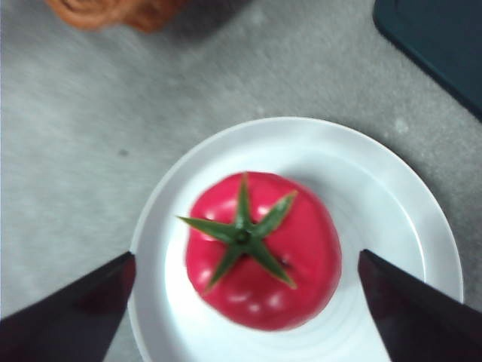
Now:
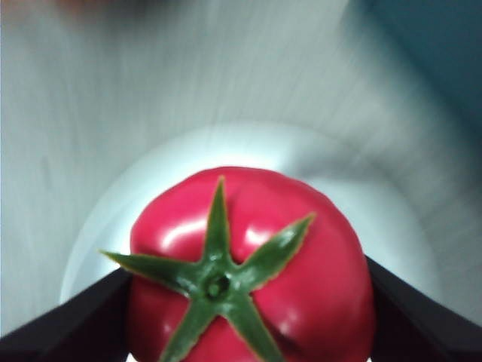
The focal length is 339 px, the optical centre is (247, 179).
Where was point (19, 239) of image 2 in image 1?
[102, 212]
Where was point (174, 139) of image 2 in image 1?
[224, 129]
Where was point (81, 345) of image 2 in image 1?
on the gripper
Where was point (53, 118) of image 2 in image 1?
[130, 116]
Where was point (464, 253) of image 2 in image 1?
out of view
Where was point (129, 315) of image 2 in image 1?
on the gripper
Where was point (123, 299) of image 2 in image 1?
on the gripper
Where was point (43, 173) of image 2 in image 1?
[122, 159]
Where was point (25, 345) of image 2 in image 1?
on the gripper
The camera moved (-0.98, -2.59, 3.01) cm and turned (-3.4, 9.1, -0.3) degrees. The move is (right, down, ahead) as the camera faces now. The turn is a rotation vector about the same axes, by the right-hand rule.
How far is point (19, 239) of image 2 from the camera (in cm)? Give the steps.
Same point in image 1: (102, 212)
Lens distortion: small
Corrected for the turn = (102, 212) rotated by (3.4, -9.1, 0.3) degrees = (34, 193)
Parallax in y = 193 − 239 = -46 px
Pixels from centre = 193 − 179 = 14 px
Depth = (focal length × move down − pixels from centre × move ahead) ÷ parallax = (339 × (-2.59) − 14 × 3.01) ÷ (-46) = (-878.01 − 42.14) ÷ (-46) = -920.15 ÷ (-46) = 20.0 cm
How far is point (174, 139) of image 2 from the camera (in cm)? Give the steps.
Same point in image 1: (224, 129)
Lens distortion: small
Corrected for the turn = (224, 129) rotated by (3.4, -9.1, 0.3) degrees = (169, 106)
Parallax in y = 106 − 139 = -33 px
Pixels from centre = 106 − 179 = -73 px
Depth = (focal length × move down − pixels from centre × move ahead) ÷ parallax = (339 × (-2.59) − (-73) × 3.01) ÷ (-33) = (-878.01 − (-219.73)) ÷ (-33) = -658.28 ÷ (-33) = 19.9 cm
